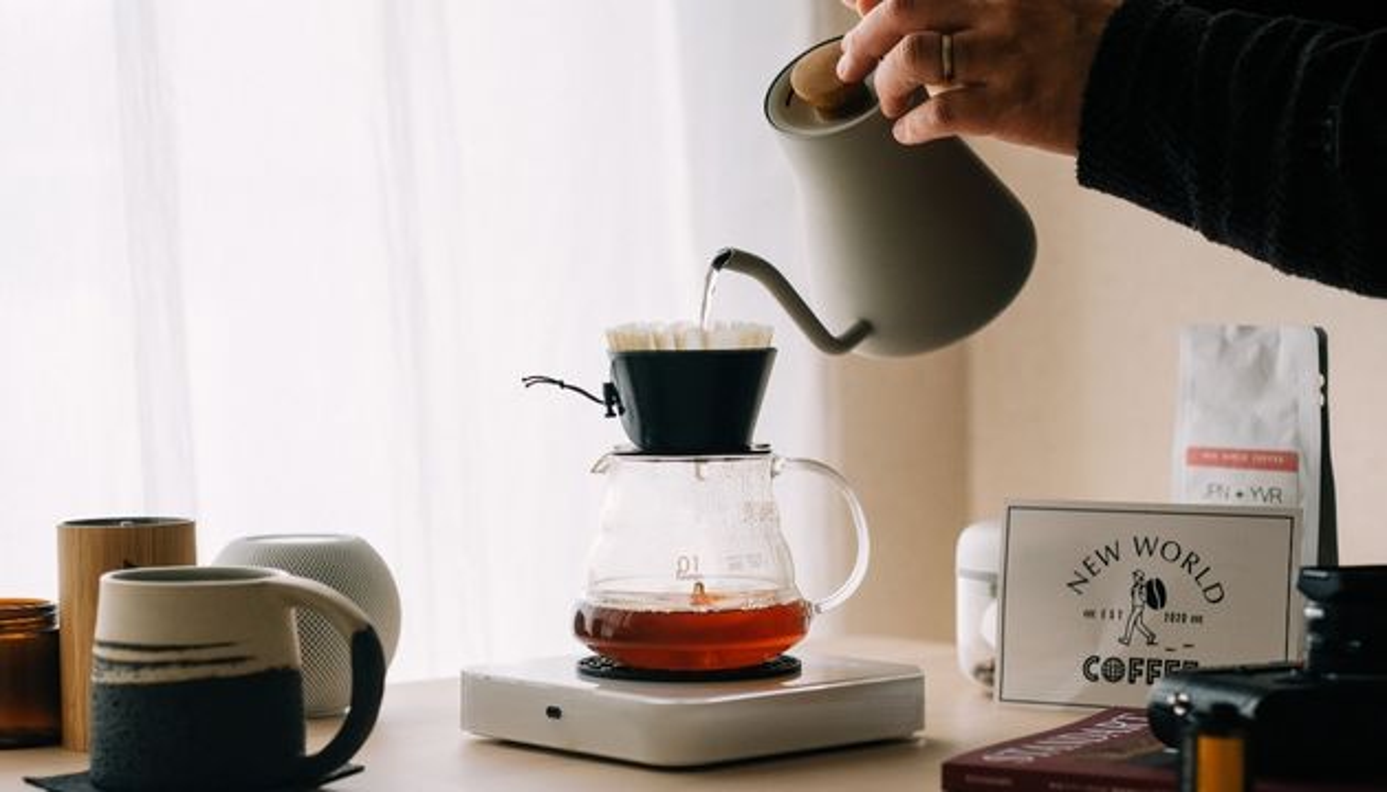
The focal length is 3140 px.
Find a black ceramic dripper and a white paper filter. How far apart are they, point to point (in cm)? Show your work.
Black ceramic dripper: at (683, 399), depth ≈ 135.8 cm
White paper filter: at (687, 337), depth ≈ 136.9 cm
Difference in the image plane ≈ 2.7 cm
Depth difference = 136.9 − 135.8 = 1.1 cm
Distance = √(difference in the image plane² + depth difference²) = √(2.7² + 1.1²) = 2.9 cm
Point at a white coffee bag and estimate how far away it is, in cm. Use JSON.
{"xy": [1258, 425], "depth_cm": 152.6}
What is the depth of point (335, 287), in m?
1.819
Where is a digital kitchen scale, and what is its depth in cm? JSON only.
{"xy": [692, 709], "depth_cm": 130.6}
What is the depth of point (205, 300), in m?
1.755
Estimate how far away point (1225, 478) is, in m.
1.537
